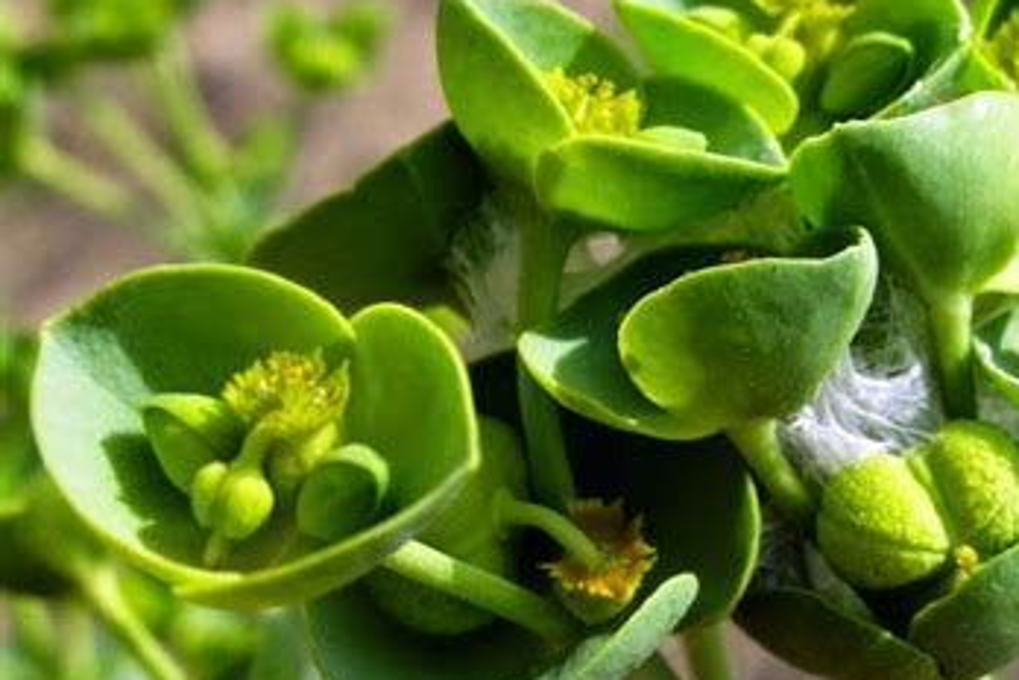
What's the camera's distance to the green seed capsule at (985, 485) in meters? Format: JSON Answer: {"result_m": 0.093}
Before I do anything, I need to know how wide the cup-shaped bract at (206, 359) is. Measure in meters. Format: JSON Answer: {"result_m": 0.013}
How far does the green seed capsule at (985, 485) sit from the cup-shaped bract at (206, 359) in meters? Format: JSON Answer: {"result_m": 0.023}
